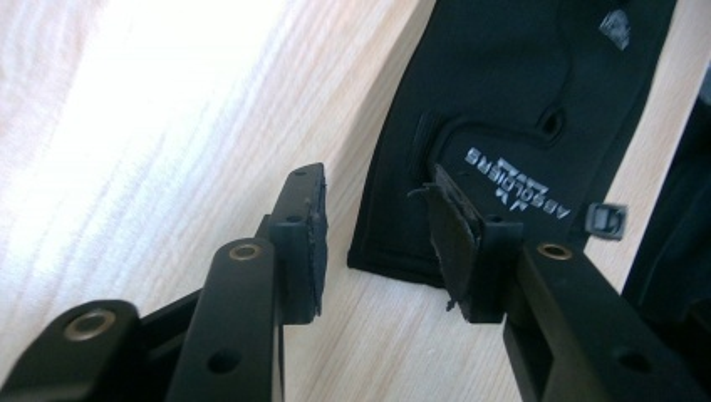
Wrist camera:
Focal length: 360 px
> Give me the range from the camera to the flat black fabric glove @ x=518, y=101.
0.141 m.
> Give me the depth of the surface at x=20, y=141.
0.134 m.
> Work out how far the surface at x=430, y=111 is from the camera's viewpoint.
0.141 m.
